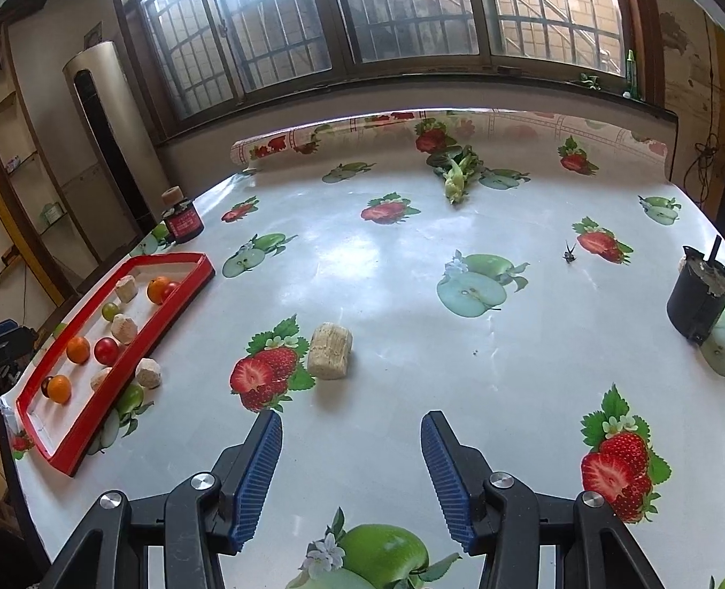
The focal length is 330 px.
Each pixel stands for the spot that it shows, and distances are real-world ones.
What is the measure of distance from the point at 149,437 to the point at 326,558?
17.6 centimetres

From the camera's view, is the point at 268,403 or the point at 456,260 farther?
the point at 456,260

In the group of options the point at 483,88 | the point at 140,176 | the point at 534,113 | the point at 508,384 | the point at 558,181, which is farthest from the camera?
the point at 140,176

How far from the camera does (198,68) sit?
154.0 cm

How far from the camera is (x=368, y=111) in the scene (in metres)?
1.25

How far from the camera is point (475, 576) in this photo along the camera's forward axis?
0.11 m

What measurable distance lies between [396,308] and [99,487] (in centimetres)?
30.4

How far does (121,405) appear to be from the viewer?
240 mm

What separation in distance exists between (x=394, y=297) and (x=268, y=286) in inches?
5.28

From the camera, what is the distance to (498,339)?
228mm

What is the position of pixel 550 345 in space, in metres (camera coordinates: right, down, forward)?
(0.140, 0.034, 0.213)

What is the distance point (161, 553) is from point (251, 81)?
2.02 m

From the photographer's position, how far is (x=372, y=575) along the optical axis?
0.405 feet

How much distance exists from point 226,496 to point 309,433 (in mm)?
139

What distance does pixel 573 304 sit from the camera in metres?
0.24

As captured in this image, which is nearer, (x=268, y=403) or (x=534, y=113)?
(x=268, y=403)

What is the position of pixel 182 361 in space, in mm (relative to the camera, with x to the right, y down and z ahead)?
(-168, 59, 270)

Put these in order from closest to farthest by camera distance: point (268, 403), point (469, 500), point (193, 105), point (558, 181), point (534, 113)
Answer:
point (469, 500) → point (268, 403) → point (558, 181) → point (534, 113) → point (193, 105)

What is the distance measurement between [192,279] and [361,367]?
0.23m

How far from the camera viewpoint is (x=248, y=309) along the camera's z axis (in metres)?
0.31

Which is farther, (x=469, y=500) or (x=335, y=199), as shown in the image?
(x=335, y=199)

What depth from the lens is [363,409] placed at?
205 millimetres

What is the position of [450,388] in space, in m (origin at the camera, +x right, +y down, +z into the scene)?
(0.058, 0.061, 0.205)
